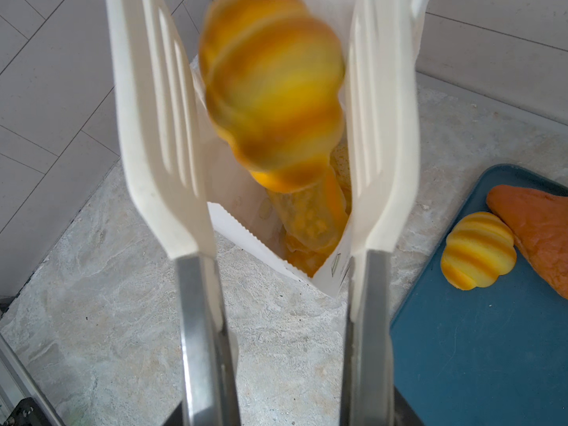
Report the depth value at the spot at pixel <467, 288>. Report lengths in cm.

30.9cm

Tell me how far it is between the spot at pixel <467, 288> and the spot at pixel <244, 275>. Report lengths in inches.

11.4in

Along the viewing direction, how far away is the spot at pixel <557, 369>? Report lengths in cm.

28.0cm

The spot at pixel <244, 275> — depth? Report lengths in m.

0.395m

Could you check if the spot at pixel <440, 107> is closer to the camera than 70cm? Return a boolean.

true

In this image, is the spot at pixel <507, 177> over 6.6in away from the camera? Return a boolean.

true

